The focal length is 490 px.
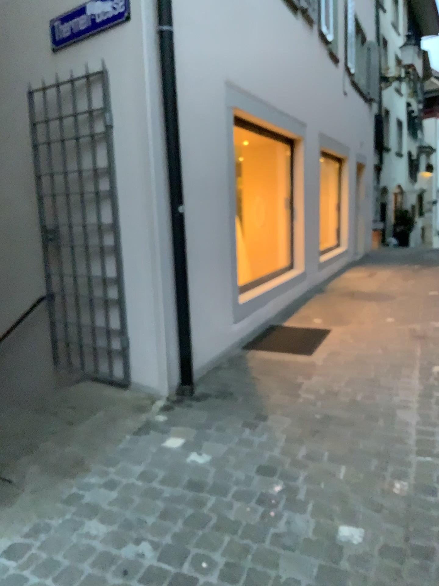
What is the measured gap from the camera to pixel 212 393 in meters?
3.31

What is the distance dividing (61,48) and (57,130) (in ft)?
1.82

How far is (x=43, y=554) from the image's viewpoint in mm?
1810

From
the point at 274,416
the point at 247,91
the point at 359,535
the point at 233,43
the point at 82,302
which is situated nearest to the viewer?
the point at 359,535

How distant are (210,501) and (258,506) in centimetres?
21

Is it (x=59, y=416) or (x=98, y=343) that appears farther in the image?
(x=98, y=343)

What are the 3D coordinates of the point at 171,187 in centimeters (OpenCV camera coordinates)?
(-30, -63, 314)

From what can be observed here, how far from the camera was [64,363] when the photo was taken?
3965mm

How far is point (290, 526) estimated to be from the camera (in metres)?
1.94

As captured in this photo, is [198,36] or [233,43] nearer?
[198,36]

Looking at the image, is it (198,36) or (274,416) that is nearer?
(274,416)

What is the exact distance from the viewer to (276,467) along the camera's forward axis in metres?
2.38

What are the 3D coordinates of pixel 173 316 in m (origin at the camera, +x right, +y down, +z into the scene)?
(-0.29, 0.19, 3.19)

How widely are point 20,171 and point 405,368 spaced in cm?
345

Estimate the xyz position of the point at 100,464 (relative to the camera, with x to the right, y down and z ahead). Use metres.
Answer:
(-0.58, 0.88, 2.43)

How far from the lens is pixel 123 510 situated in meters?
2.05

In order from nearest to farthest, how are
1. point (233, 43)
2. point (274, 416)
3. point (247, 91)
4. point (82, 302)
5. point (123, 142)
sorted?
point (274, 416) < point (123, 142) < point (82, 302) < point (233, 43) < point (247, 91)

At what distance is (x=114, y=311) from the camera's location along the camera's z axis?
3484 millimetres

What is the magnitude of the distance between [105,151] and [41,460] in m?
1.97

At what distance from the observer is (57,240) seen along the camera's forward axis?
12.6 feet

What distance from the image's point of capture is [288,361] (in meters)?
3.89

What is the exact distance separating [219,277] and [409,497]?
2211 mm

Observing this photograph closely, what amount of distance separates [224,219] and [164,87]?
124cm
